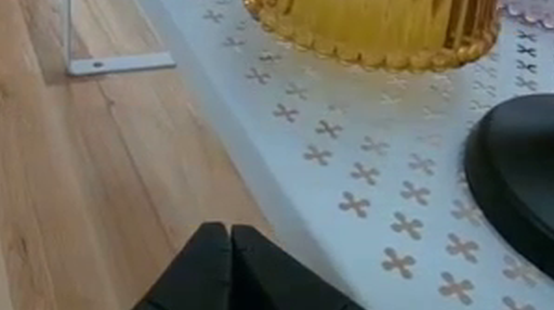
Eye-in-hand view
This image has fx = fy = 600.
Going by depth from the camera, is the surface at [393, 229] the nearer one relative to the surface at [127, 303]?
yes
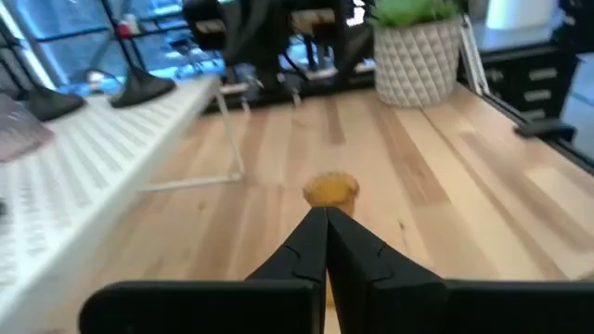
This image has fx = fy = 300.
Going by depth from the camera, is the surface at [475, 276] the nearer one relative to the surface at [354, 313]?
no
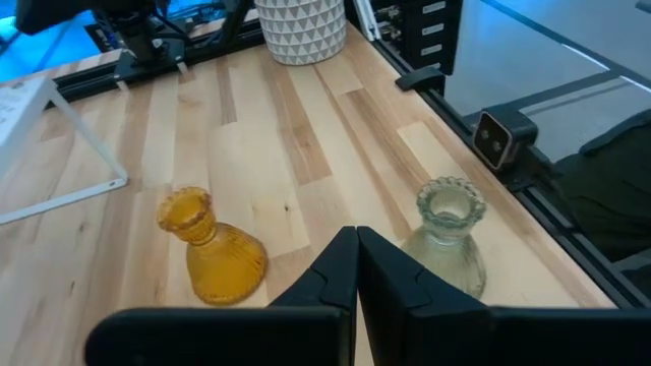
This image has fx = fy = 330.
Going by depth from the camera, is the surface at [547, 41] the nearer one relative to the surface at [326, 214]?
no
